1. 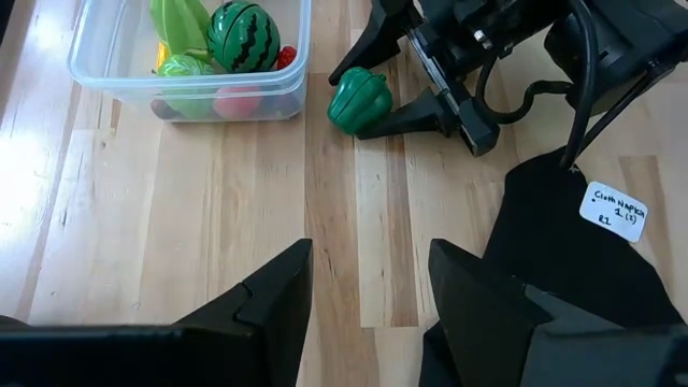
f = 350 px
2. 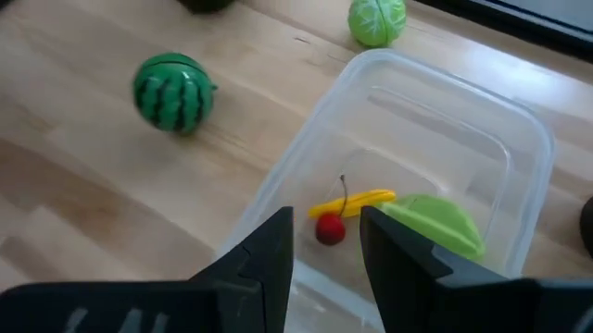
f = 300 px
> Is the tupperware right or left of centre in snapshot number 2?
right
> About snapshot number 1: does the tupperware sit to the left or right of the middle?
left
